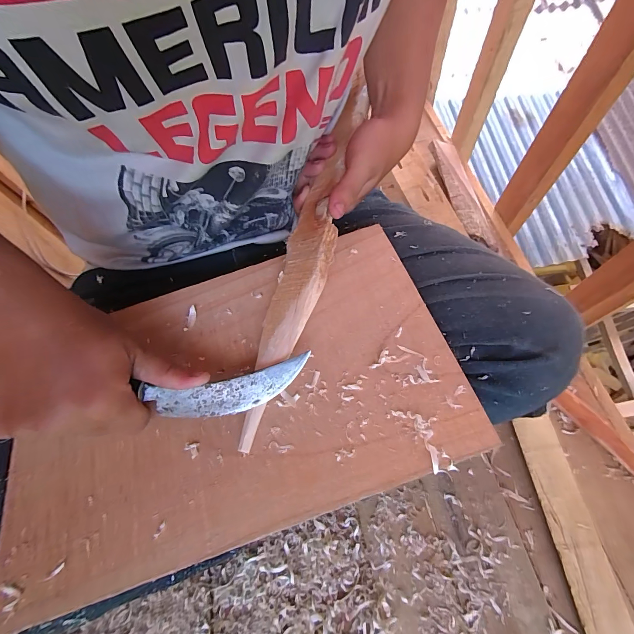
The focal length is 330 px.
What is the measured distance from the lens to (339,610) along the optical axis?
0.368m

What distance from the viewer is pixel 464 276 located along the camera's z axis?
27.7 cm

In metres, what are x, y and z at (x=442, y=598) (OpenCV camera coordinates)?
(0.140, 0.309, 0.362)

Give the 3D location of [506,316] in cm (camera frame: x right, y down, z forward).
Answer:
(14.9, -0.1, 24.8)

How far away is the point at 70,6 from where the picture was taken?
0.153 meters

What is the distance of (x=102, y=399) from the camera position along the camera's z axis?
0.659 ft

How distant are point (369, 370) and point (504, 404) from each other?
0.114 metres

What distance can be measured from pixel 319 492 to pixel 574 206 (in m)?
1.849

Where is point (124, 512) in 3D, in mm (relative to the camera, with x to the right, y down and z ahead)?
(-124, 127, 226)

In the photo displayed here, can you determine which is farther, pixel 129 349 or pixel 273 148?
pixel 273 148

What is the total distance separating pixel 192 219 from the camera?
307mm

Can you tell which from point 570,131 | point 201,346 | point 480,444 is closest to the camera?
point 480,444

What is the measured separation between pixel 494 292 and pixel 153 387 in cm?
26.6

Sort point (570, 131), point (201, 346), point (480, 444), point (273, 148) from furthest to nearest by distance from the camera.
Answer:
point (570, 131)
point (201, 346)
point (273, 148)
point (480, 444)

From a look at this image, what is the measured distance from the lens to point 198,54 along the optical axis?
0.193m

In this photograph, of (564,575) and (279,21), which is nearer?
(279,21)

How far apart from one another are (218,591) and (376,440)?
317mm

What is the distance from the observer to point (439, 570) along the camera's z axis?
373mm

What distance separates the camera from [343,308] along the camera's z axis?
0.887ft

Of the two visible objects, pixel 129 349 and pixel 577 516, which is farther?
pixel 577 516

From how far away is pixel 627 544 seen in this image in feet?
1.180

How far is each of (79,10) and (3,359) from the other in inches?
7.33

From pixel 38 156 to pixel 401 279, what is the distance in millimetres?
315
